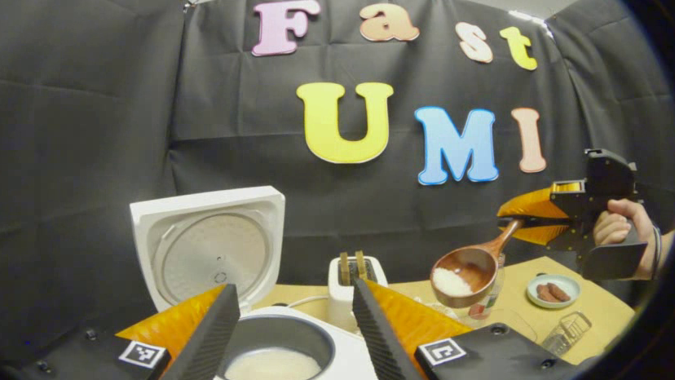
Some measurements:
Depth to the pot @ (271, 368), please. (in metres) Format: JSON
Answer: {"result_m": 0.398}
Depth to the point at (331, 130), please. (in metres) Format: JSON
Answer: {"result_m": 0.936}
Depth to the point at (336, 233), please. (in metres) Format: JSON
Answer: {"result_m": 0.992}
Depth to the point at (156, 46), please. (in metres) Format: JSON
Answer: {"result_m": 0.699}
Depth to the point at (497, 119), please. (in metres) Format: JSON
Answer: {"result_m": 0.937}
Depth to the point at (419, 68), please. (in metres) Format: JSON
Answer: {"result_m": 0.918}
